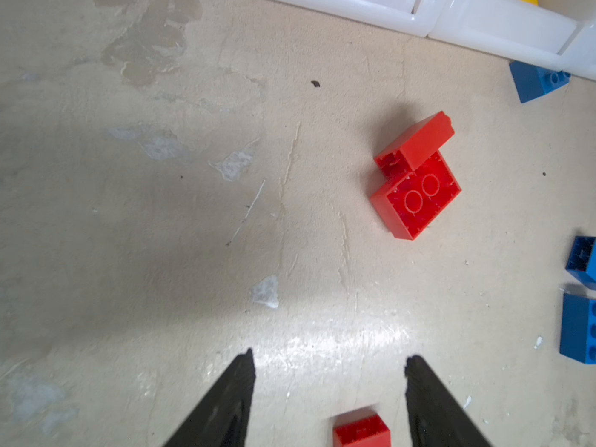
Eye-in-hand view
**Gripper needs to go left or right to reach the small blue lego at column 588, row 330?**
Looks like right.

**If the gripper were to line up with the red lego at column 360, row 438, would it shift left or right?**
Should be right.

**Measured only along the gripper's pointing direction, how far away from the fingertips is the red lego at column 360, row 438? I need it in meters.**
0.030 m forward.

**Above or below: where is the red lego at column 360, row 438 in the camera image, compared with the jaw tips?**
In the camera image, the red lego at column 360, row 438 is below the jaw tips.

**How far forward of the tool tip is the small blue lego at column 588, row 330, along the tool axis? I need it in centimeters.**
The small blue lego at column 588, row 330 is 9.6 cm ahead.

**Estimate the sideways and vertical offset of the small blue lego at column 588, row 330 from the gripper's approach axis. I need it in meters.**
Move the gripper 0.201 m right and 0.090 m down.

